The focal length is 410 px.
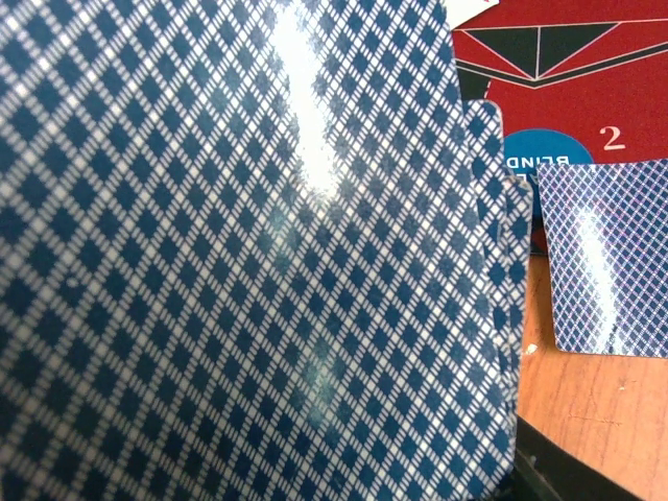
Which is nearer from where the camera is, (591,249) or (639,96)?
(591,249)

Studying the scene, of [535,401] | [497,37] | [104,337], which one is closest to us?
[104,337]

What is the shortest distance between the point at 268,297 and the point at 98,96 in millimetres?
31

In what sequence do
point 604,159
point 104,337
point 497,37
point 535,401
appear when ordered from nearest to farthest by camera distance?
1. point 104,337
2. point 535,401
3. point 604,159
4. point 497,37

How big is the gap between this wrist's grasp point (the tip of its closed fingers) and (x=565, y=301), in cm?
11.8

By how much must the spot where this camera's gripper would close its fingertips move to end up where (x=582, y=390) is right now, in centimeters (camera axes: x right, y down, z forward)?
(9.6, 1.9, 6.0)

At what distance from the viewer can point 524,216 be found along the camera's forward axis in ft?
0.201

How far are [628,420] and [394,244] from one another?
149mm

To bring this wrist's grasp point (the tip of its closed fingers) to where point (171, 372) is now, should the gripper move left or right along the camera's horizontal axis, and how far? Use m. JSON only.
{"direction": "left", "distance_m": 0.021}

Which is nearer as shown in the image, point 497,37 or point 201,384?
point 201,384

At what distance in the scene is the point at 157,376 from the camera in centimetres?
4.9

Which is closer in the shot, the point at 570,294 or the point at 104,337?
the point at 104,337

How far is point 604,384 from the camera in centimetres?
15.4

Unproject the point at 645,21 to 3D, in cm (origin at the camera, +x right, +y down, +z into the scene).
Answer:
(17.0, -12.4, 21.8)

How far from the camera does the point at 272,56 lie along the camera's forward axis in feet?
0.178

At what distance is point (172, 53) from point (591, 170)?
0.628ft

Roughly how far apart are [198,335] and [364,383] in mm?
23

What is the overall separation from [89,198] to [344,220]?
3.2cm

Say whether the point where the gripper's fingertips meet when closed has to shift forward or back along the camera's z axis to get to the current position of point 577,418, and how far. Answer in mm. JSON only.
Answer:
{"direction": "forward", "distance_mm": 57}

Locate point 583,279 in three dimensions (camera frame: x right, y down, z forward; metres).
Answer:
(0.104, 0.011, 0.166)

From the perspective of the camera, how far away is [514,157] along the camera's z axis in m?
0.198

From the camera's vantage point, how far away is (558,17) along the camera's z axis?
23.3 centimetres

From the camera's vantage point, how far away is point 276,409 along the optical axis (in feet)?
0.178

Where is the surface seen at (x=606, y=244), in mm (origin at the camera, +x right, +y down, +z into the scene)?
(116, -3, 170)

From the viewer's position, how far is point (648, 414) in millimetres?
147

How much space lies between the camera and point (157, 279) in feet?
0.163
